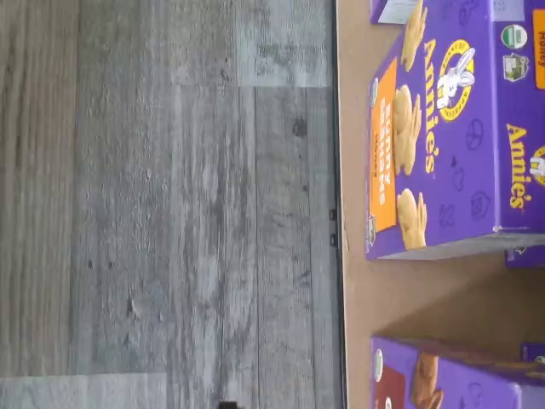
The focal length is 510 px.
If I'm looking through this camera, how far away is point (250, 103)?
=> 18.1 in
How much distance separates the camera from point (217, 118)?
=> 18.0 in
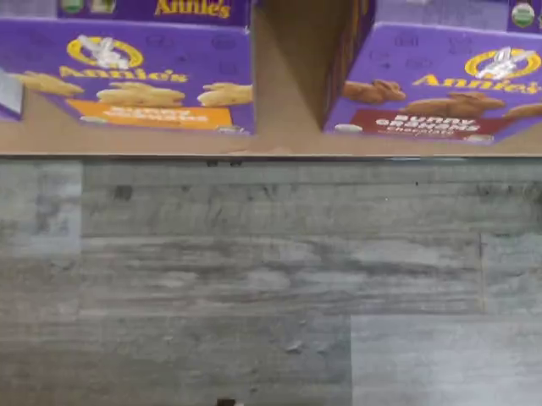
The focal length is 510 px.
If I'm looking through this camera, how far away is point (91, 291)?
=> 18.5 in
How much distance separates the camera from point (524, 34)?
=> 8.6 in
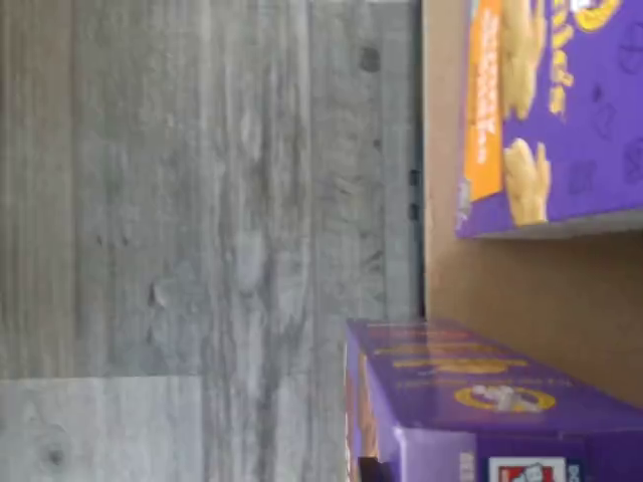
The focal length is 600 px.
If I'm looking through this camera, how far away is point (337, 441)?
=> 15.9 in
How much distance separates the camera from point (270, 269)?
=> 15.9 in
